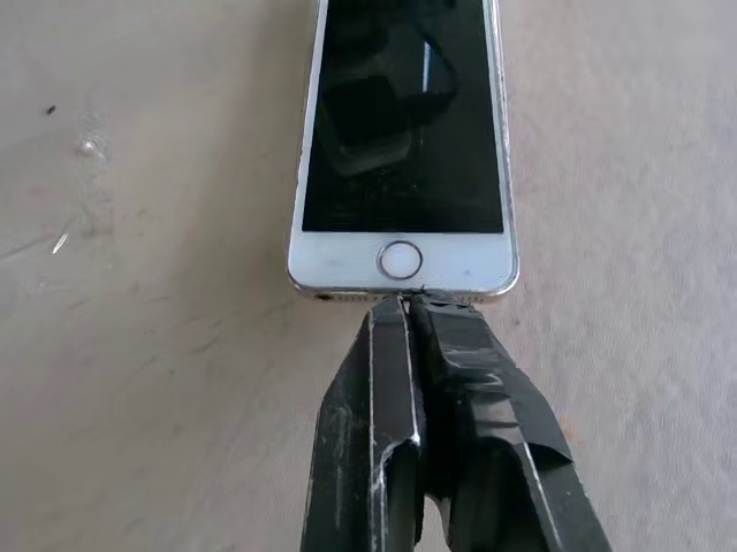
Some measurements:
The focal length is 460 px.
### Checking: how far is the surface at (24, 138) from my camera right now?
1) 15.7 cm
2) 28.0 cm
1

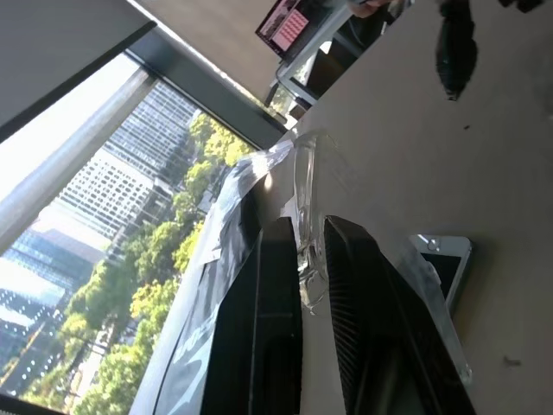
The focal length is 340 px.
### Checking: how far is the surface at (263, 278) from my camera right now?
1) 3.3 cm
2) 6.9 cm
2

